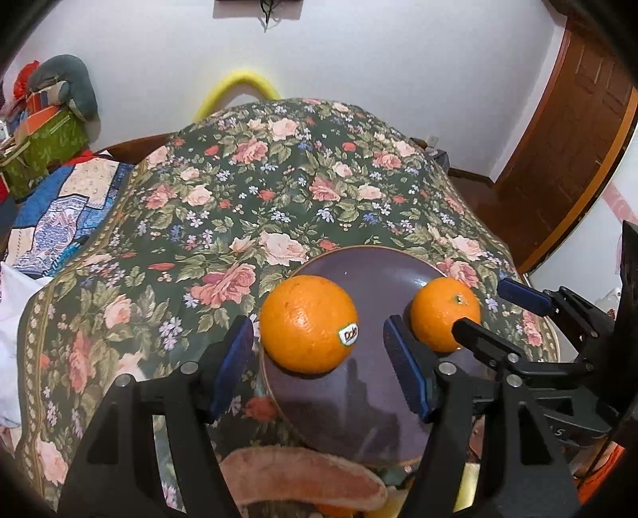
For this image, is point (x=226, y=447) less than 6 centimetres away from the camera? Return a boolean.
false
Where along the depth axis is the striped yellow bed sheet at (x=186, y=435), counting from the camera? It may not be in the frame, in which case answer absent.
absent
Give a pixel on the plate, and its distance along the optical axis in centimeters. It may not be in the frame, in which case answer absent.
(x=375, y=271), 22.9 centimetres
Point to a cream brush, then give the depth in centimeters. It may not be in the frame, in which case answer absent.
absent
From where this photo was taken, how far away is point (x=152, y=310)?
16.8 centimetres
